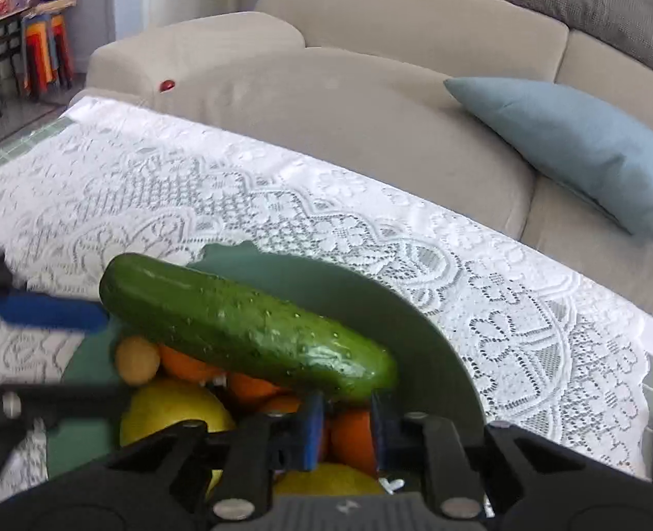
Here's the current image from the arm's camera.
which one closer to camera, the point at (526,329) or the point at (210,13)?
the point at (526,329)
Estimate the camera's range to the point at (156,308). Report lengths in centimeters.
14.9 cm
Based on this photo, what's the distance between the point at (210,13) and the point at (156,308), in centimeters?
305.8 cm
The point at (215,21) or the point at (494,162), which one's closer?
the point at (494,162)
The point at (363,282) — depth, in centimeters?
20.7 cm
How far is the point at (522,452) from me, looking through this camera, in centimeters?
7.1 cm
Please determine how far apart the point at (526,329) and the point at (522,452) are. Report lengths in centimeters.
26.2 cm
